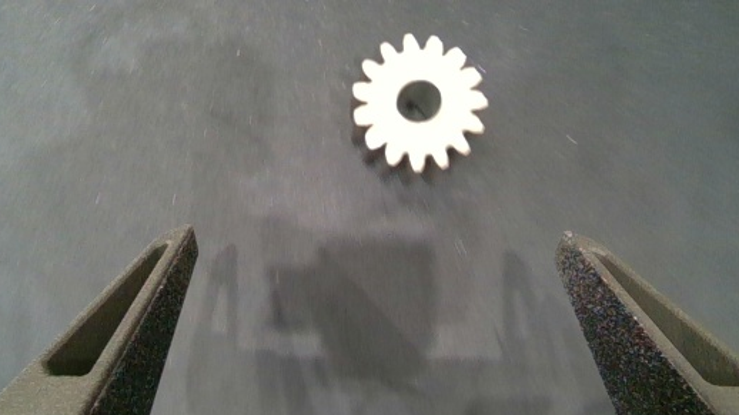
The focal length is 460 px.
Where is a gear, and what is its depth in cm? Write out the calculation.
Pixel: (421, 99)
Edges: (420, 47), (420, 171)
Size in pixels = 171 - 47 = 124 px
Actual size: about 4.1 cm
Depth = focal length * actual size / size in pixels = 460 * 4.1 / 124 = 15.2 cm
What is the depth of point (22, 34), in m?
0.17
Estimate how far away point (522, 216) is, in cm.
17.2
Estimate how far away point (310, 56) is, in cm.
16.9
